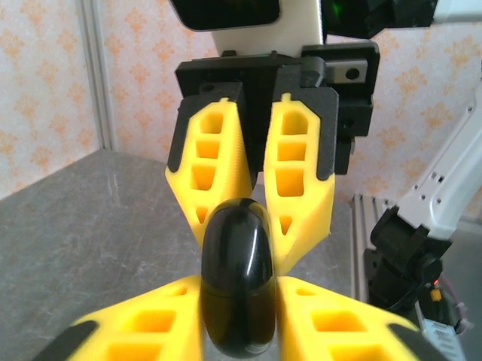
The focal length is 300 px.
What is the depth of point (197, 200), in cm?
10.9
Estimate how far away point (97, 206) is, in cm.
61.5
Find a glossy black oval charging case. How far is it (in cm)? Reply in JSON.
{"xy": [238, 297], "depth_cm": 7.3}
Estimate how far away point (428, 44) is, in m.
0.57
